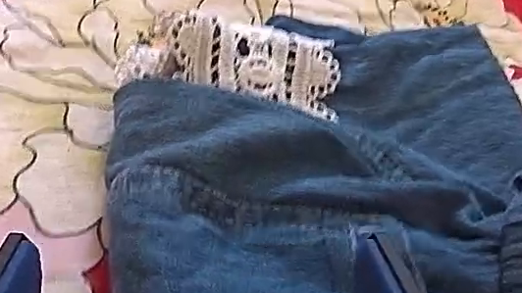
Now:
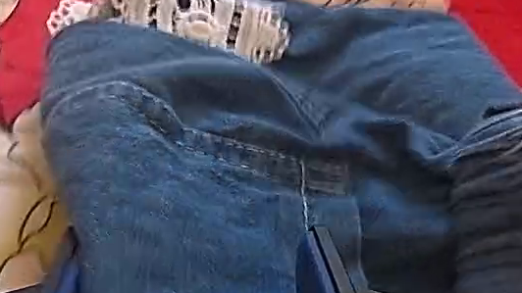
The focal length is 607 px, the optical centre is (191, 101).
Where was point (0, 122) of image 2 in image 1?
out of view
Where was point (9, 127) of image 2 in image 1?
out of view
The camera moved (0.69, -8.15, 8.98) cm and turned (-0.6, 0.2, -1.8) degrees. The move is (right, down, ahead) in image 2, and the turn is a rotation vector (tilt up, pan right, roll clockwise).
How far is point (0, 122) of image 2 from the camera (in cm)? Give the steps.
Same point in image 1: out of view, so can't triangulate
Depth ~ 18.2 cm
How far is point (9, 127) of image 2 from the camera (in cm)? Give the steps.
Same point in image 1: out of view, so can't triangulate
Depth ~ 18.1 cm
